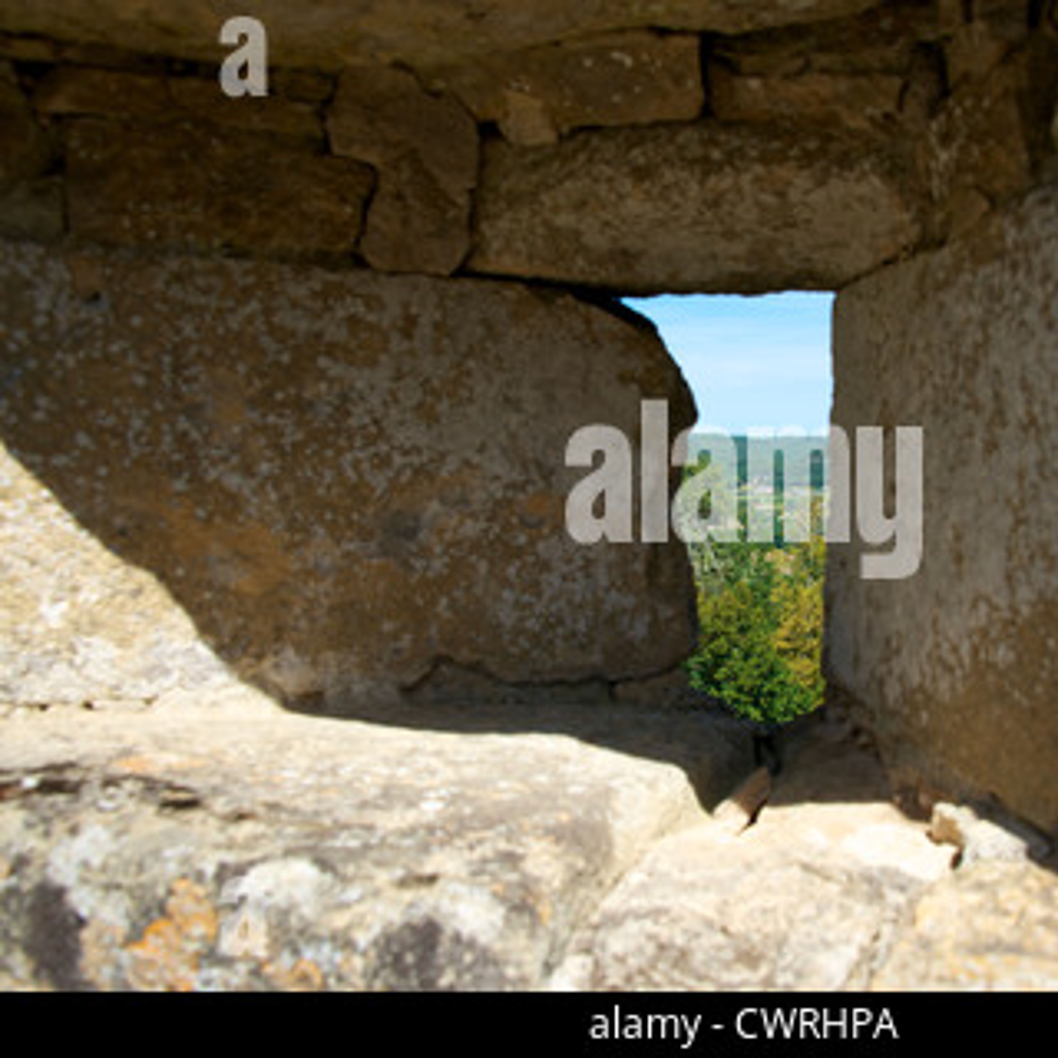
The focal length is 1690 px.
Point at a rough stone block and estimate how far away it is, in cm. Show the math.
Location: (695, 209)
Edges: (477, 213), (914, 206)
Apparent size = √((914 - 477)² + (213 - 206)²) = 437 px
True size ≈ 48.0 cm
Distance from the camera = focal length · true size / apparent size = 1690 · 48.0 / 437 = 185.6 cm
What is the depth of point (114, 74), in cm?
181.9
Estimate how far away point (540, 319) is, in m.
1.917
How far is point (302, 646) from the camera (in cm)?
185.3
